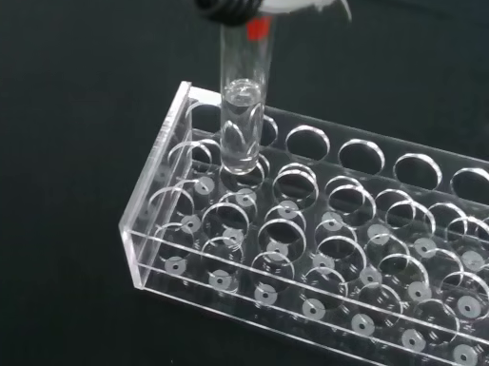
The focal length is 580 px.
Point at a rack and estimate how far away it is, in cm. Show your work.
Location: (309, 233)
Edges: (292, 338), (348, 126)
Span in the image = √((348 − 292)² + (338 − 126)²) = 219 px
Physical span ≈ 10.8 cm
Depth = focal length × physical span ÷ span in the image = 580 × 10.8 ÷ 219 = 28.6 cm
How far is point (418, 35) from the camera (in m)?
0.395
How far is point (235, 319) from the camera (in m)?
0.289
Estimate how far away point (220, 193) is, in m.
0.324
